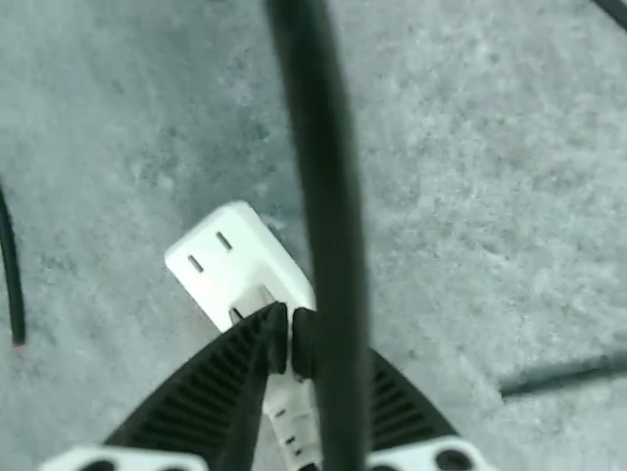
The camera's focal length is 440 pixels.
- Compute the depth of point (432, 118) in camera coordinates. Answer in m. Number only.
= 0.123
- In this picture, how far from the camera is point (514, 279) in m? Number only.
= 0.129
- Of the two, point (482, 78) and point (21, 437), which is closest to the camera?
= point (482, 78)
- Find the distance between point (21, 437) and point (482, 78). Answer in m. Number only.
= 0.189
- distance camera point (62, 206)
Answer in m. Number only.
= 0.137
